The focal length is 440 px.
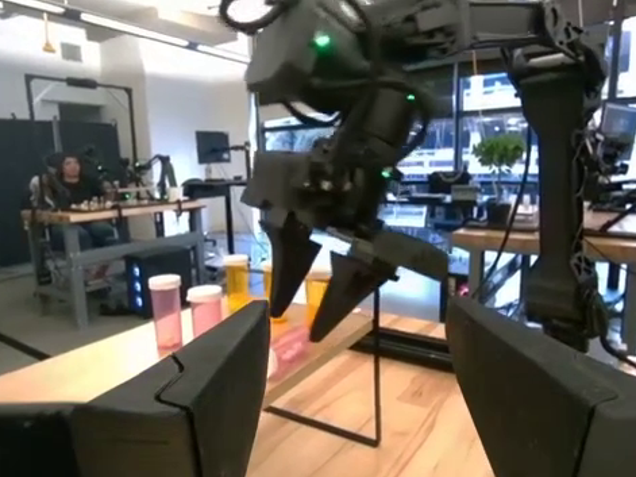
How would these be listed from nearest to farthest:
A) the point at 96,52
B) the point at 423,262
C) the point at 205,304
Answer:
the point at 423,262, the point at 205,304, the point at 96,52

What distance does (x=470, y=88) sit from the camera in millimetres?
4223

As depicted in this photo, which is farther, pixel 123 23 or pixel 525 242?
pixel 123 23

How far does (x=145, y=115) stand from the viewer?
13.409 feet

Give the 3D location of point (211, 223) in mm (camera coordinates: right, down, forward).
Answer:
(-1047, -145, 4298)

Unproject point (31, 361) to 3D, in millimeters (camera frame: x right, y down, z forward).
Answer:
(-1679, 721, 2531)

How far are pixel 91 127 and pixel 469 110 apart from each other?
3553mm

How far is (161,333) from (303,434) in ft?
0.719

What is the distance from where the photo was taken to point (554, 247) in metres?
0.531

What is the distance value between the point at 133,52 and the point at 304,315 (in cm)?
439.2

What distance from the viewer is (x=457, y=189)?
389.8 centimetres

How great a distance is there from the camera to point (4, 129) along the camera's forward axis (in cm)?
367.9

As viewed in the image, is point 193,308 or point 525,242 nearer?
point 193,308

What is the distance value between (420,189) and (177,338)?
4.143 m

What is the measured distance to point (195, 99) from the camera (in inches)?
170.96

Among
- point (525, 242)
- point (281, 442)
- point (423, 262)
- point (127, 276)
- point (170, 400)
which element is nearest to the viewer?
point (170, 400)

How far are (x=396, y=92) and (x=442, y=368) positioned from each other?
1.529 feet

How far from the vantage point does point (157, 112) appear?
13.537 feet

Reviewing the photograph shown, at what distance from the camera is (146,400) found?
0.193 ft

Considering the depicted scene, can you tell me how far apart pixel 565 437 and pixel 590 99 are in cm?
52.7

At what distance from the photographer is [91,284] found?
3.323 metres

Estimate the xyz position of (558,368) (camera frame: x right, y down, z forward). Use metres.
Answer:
(0.038, 0.020, 0.068)

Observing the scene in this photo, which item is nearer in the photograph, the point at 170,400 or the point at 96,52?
the point at 170,400
